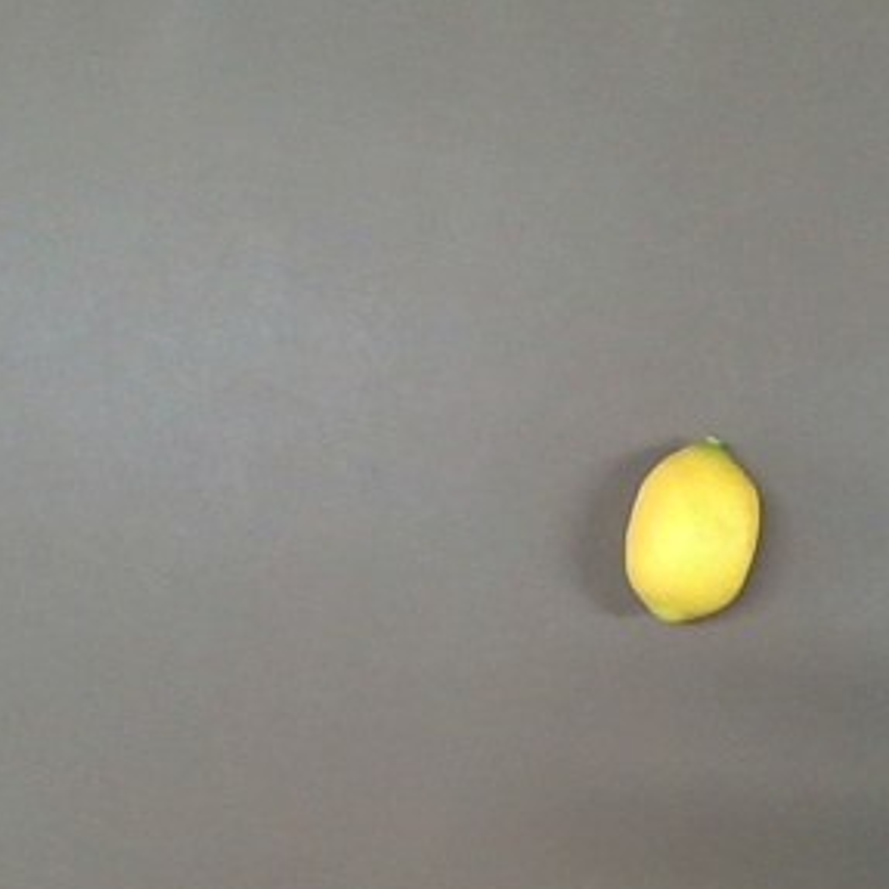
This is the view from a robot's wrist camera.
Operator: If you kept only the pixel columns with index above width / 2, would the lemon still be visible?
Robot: Yes
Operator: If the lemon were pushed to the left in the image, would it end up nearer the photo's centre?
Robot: Yes
